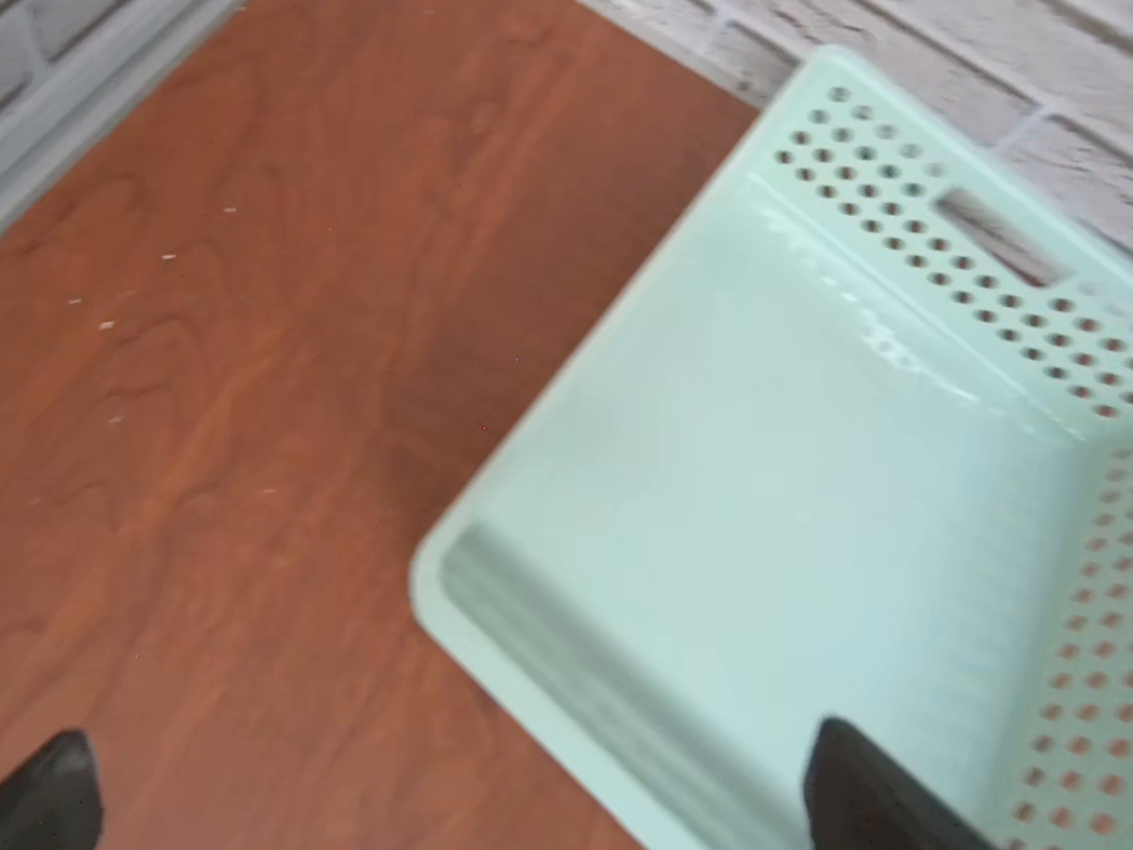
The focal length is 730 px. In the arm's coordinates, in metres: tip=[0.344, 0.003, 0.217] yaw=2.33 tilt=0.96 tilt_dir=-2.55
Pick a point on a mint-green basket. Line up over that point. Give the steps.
Mint-green basket: pixel (880, 482)
Where the gripper would land: (335, 737)
Gap right in the picture ≈ 0.261 m
Gap up in the picture ≈ 0.104 m
Picture right, in the arm's axes = (cos(yaw), sin(yaw)) = (cos(2.33), sin(2.33)) = (-0.688, 0.725)
Picture up, in the arm's axes = (-sin(yaw), cos(yaw)) = (-0.725, -0.688)
Move = gap right * picture right + gap up * picture up = 0.261 * (-0.688, 0.725) + 0.104 * (-0.725, -0.688) = (-0.255, 0.118) m
Goal = tip + move = (0.344, 0.003) + (-0.255, 0.118) = (0.089, 0.121) m
Distance to move = sqrt((-0.255)^2 + 0.118^2) = 0.281 m
Lined up before the move (within 0.02 m)? 0.281 >= 0.02, so no
